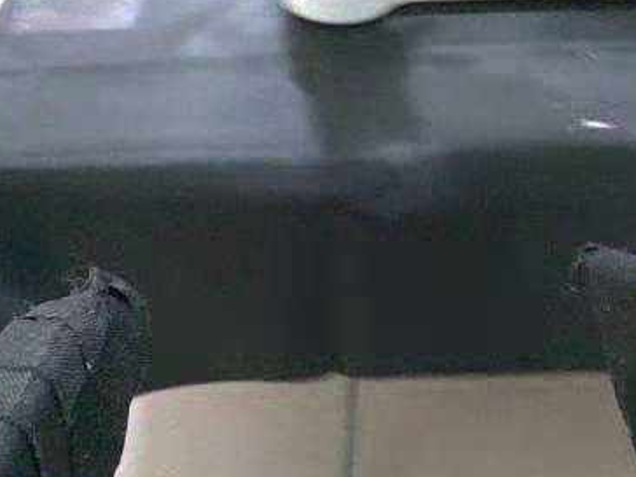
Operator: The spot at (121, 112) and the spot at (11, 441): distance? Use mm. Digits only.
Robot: 190
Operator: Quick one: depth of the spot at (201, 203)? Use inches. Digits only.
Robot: 8.7
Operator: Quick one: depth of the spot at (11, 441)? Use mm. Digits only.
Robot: 66
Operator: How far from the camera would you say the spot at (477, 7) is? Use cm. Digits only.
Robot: 28.8
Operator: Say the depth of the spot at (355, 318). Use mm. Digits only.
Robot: 246
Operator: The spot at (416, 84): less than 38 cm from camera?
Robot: Yes.
